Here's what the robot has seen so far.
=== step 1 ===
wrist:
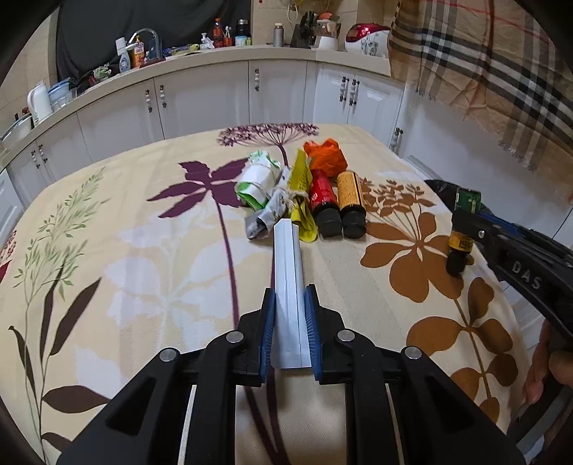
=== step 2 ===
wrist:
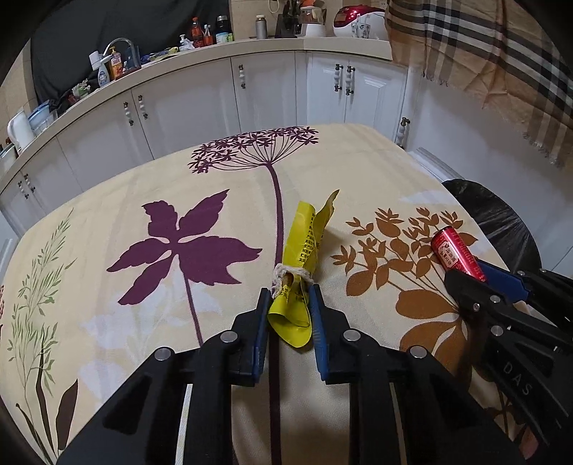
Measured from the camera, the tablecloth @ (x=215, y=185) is 0.204 m away.
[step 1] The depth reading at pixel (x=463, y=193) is 0.134 m.
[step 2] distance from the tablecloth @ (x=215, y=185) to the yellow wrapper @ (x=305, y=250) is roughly 0.129 m
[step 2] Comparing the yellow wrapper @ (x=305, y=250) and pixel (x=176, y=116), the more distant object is pixel (x=176, y=116).
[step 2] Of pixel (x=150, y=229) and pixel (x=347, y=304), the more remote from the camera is pixel (x=150, y=229).
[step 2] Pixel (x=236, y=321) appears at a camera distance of 0.091 m.
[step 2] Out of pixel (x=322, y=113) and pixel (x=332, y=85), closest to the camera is pixel (x=332, y=85).
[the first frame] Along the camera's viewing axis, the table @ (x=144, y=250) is 0.159 m out.
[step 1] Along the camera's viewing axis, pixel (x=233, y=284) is 0.146 m out.
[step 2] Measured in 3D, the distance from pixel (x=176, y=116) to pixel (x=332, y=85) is 0.668 m.
